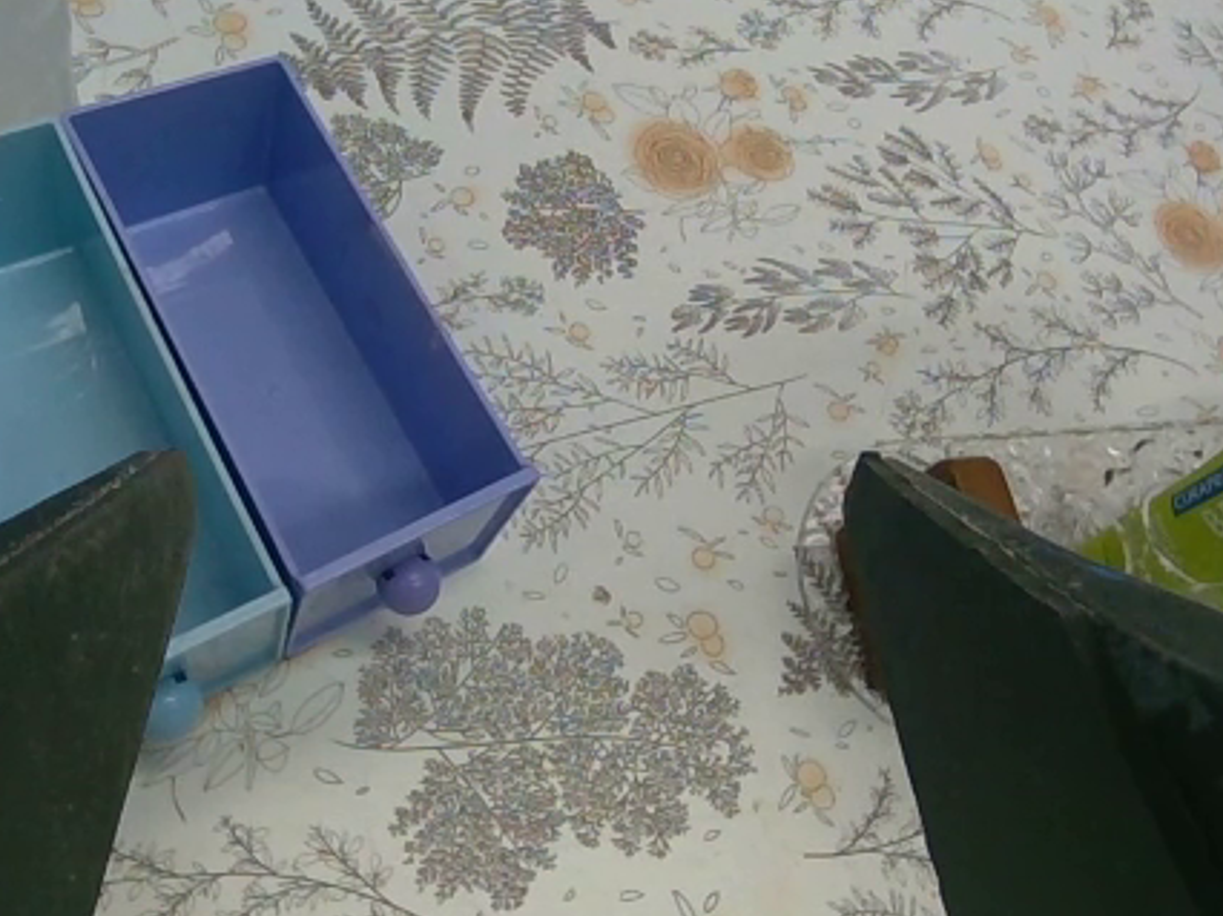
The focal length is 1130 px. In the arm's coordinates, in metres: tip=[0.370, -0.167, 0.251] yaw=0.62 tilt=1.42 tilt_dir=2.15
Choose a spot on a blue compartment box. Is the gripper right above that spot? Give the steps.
Blue compartment box: at (377, 466)
Where the gripper would land: (335, 781)
Error right in the picture ~ 0.004 m
Error up in the picture ~ 0.100 m
Picture right, in the arm's axes = (cos(yaw), sin(yaw)) = (cos(0.62), sin(0.62)) = (0.814, 0.581)
Picture up, in the arm's axes = (-sin(yaw), cos(yaw)) = (-0.581, 0.814)
Move = error right * picture right + error up * picture up = 0.004 * (0.814, 0.581) + 0.100 * (-0.581, 0.814) = (-0.055, 0.084) m
Target = tip + move = (0.370, -0.167) + (-0.055, 0.084) = (0.315, -0.083) m
Distance to move = sqrt((-0.055)**2 + 0.084**2) = 0.100 m
Lined up (within 0.02 m)? 0.100 >= 0.02, so no
